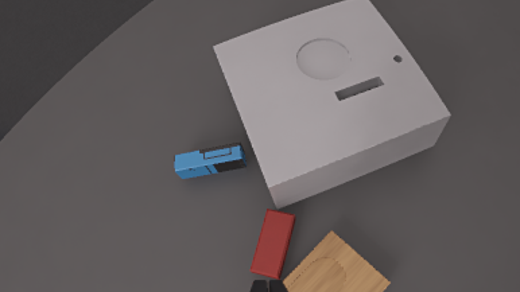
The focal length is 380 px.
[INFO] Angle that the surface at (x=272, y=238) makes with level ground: 0 deg
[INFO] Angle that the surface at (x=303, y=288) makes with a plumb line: 90 deg
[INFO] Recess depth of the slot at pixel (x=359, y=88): 1.3 cm
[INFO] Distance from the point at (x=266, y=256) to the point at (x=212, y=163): 8.2 cm
